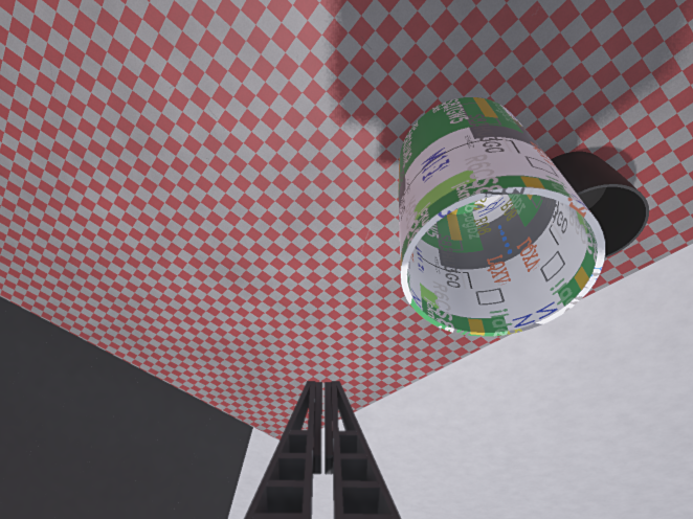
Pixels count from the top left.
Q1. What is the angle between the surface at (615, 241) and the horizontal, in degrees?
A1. 89

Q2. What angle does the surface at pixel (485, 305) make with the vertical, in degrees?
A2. 0

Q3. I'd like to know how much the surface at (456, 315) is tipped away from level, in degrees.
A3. 90

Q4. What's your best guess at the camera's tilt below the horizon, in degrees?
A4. 53

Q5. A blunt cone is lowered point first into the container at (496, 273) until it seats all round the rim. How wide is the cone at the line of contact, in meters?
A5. 0.069

